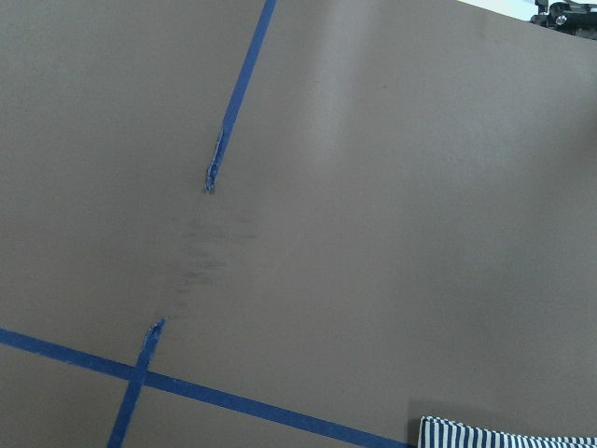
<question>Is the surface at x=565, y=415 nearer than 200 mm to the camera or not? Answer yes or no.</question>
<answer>No</answer>
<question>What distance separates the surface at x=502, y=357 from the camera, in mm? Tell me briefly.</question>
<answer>332 mm from the camera.</answer>
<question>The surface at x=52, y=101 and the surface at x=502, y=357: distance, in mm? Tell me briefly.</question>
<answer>Somewhere around 412 mm.</answer>
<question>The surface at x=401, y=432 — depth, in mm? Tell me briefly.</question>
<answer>313 mm from the camera.</answer>
